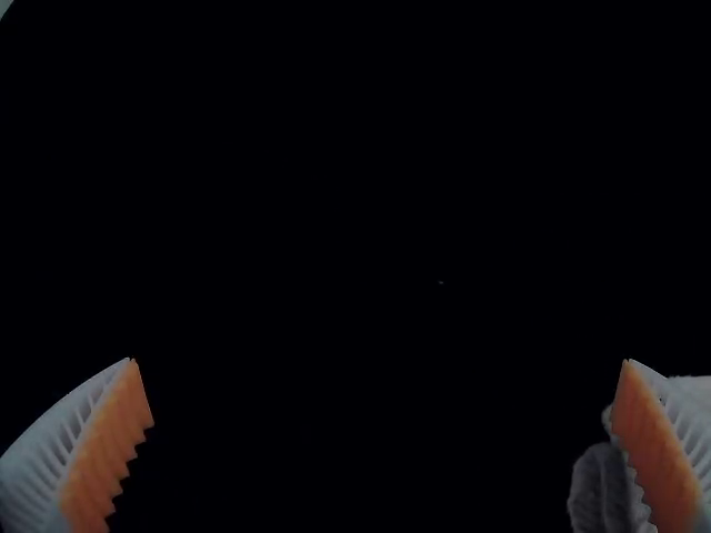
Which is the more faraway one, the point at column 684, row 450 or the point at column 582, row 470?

The point at column 582, row 470.

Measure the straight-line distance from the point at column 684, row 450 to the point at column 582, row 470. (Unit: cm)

12.0 centimeters.

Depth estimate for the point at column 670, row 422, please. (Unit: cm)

9.8 centimeters.

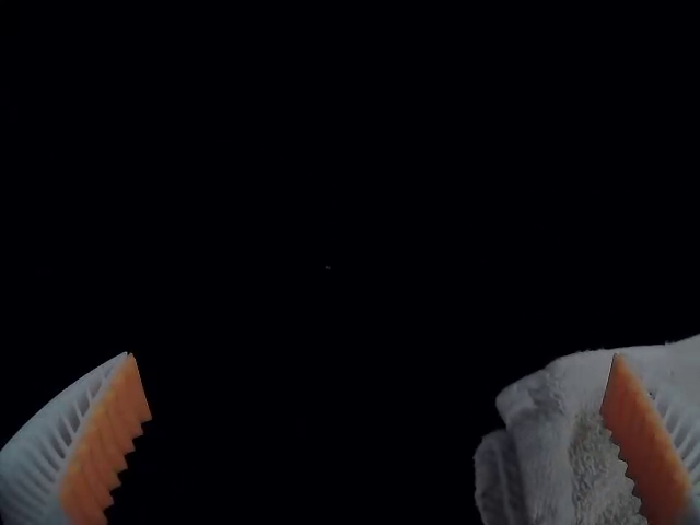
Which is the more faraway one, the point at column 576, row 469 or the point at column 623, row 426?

The point at column 576, row 469.

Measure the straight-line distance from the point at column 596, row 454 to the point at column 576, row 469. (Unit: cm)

1.0 centimeters.

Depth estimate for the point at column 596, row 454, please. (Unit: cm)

17.6 centimeters.

